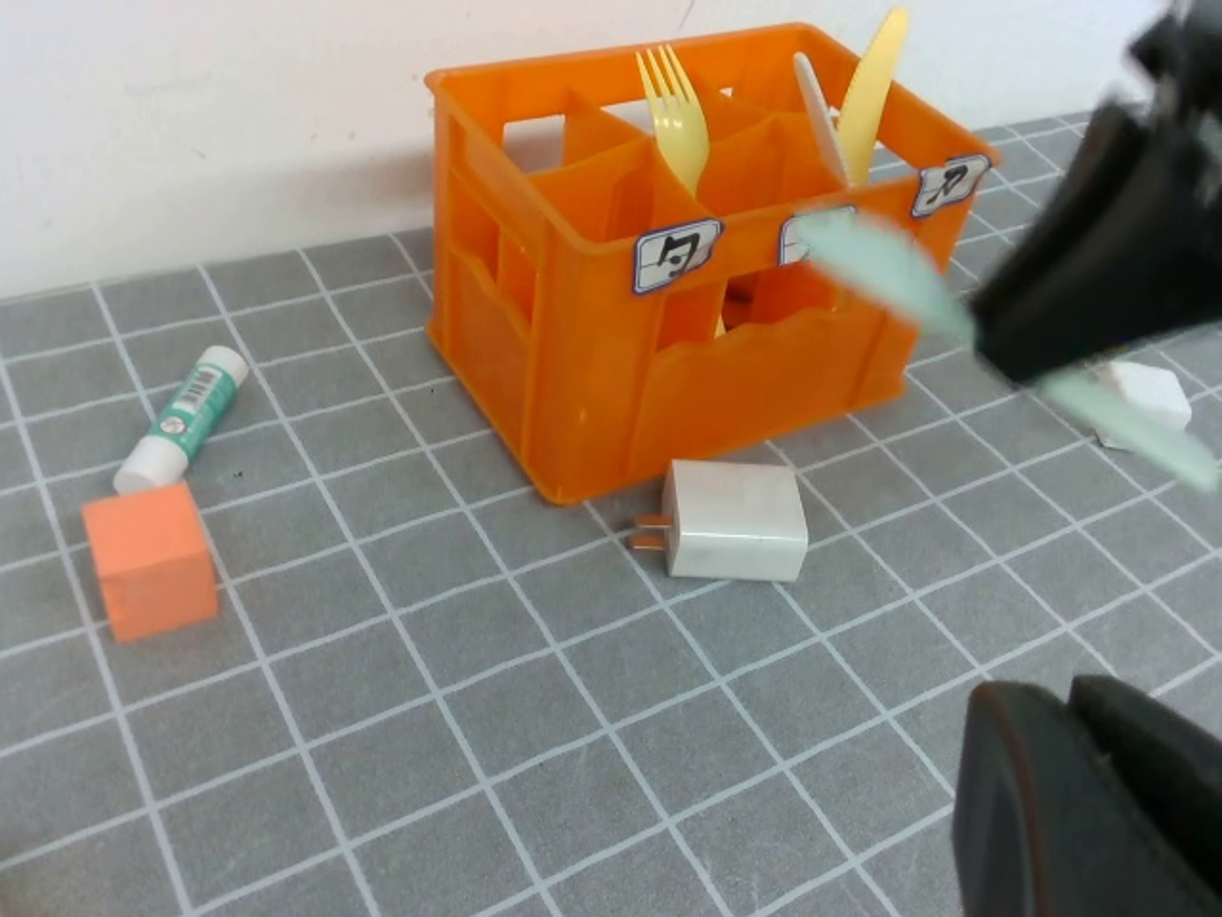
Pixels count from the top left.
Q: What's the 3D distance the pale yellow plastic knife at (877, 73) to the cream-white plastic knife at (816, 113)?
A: 33 millimeters
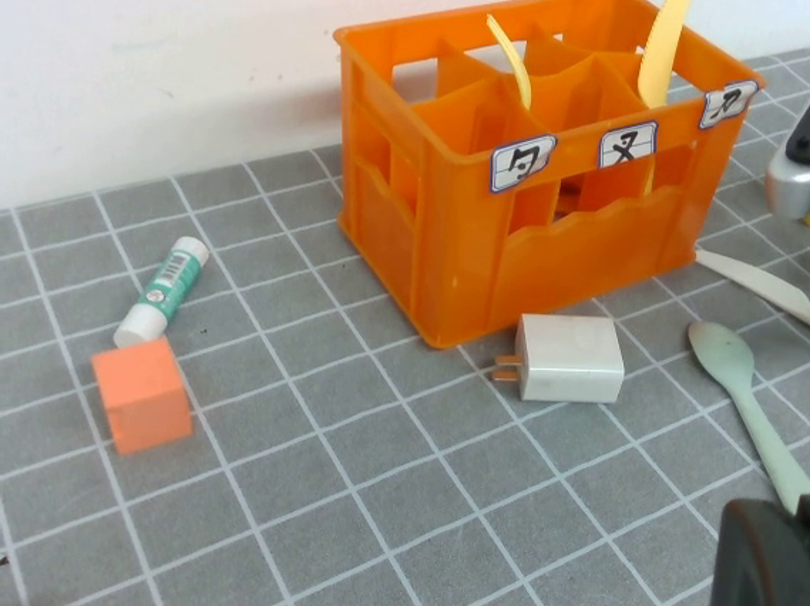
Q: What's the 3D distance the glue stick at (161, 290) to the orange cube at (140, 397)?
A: 95 millimeters
